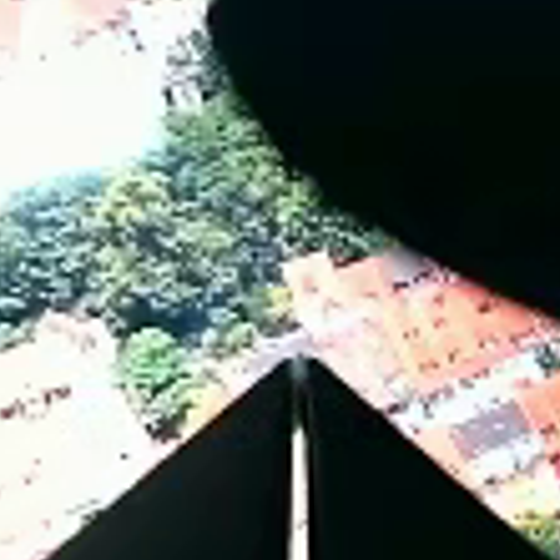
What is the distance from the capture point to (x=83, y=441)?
596 mm

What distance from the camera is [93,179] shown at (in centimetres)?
64.2

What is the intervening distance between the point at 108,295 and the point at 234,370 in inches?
3.06

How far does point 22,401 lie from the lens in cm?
59.0

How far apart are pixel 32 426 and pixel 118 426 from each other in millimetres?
43

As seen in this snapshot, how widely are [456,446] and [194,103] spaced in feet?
0.798

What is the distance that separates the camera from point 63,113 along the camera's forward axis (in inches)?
25.45

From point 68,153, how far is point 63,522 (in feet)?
0.629

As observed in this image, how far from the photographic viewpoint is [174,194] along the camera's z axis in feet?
2.163

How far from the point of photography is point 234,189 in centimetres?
67.6

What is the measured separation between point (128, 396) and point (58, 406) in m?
0.037

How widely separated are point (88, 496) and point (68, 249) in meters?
0.126

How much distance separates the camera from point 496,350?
2.359 ft

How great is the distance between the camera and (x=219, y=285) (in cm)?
65.5

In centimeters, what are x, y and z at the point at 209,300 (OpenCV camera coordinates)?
(-3.8, 1.1, 64.9)

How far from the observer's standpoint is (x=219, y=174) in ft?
2.215

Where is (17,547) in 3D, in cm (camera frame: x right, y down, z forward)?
(-12.2, 12.4, 56.7)

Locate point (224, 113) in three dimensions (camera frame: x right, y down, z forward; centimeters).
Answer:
(-3.2, -9.5, 68.8)
